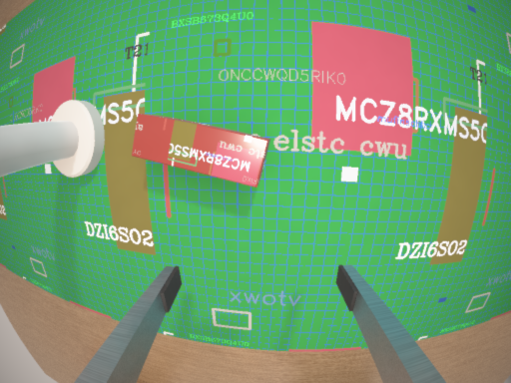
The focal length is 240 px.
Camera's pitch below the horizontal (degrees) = 75
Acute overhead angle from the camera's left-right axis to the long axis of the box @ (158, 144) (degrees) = 13
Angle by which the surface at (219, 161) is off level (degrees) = 0
